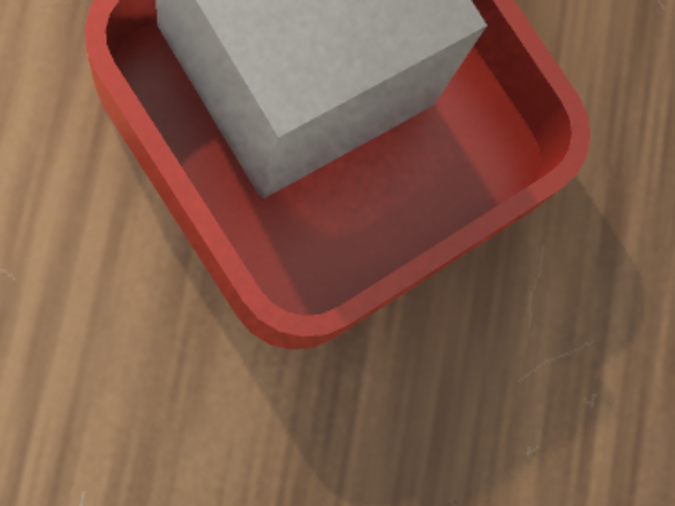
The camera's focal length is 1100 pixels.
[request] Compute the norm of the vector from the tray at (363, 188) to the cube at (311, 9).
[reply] Approx. 0.066 metres.
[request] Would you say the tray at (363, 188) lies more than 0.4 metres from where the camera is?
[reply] No.
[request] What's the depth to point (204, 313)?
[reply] Approx. 0.293 metres.
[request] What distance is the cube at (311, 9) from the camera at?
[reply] Approx. 0.250 metres.
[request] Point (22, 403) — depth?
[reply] Approx. 0.282 metres.
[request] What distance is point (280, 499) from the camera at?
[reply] Approx. 0.286 metres.
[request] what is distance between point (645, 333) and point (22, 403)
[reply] Approx. 0.171 metres.
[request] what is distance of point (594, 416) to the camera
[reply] Approx. 0.302 metres.
